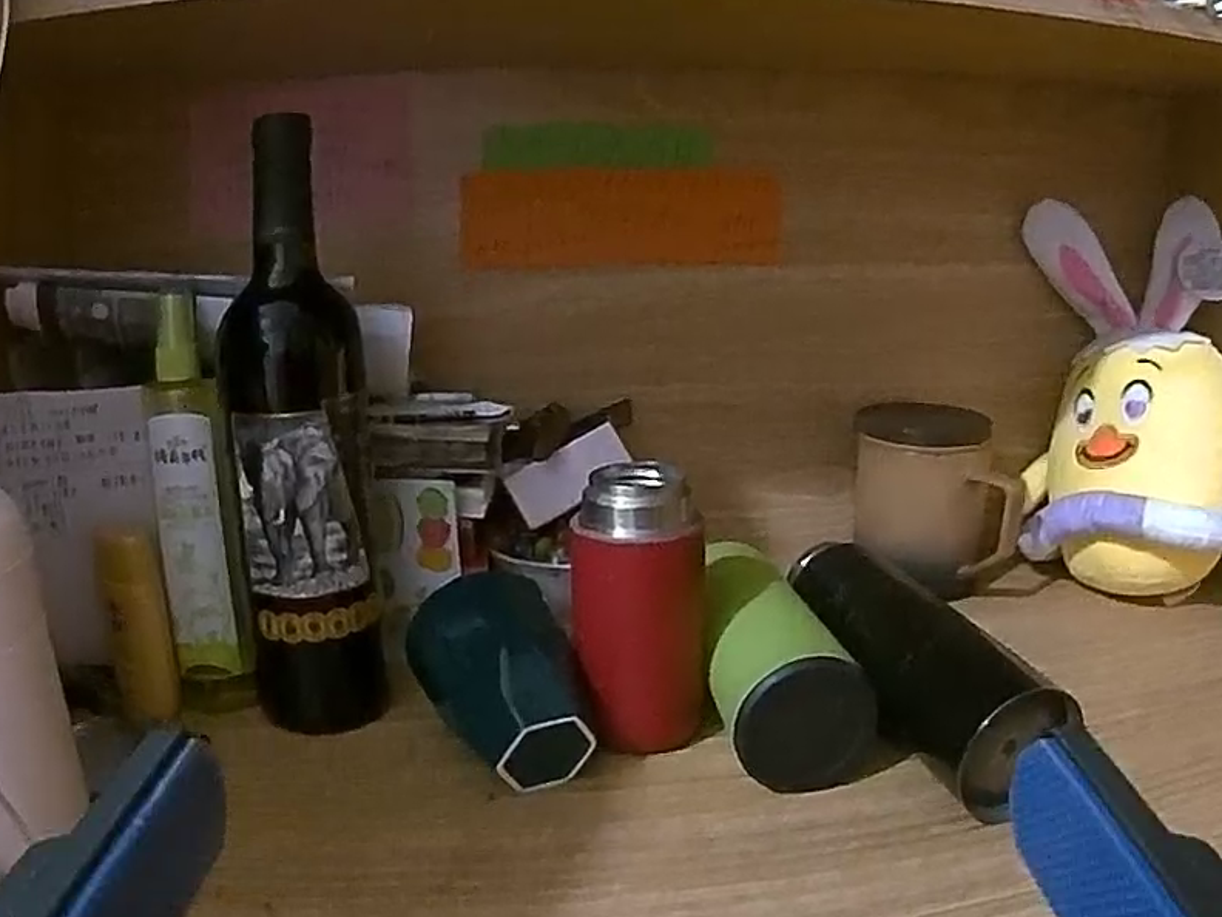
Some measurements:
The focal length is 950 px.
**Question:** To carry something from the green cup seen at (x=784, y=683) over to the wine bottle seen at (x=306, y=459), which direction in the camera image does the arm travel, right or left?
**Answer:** Left

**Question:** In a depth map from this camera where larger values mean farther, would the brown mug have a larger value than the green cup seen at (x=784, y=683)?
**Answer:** Yes

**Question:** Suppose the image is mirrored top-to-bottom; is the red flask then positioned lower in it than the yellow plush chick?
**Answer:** No

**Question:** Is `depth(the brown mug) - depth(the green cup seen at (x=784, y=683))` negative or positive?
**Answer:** Positive

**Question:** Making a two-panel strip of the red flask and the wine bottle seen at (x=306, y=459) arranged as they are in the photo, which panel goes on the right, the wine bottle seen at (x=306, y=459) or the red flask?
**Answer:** The red flask

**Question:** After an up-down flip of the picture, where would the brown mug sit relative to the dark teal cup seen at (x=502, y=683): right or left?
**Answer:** Right

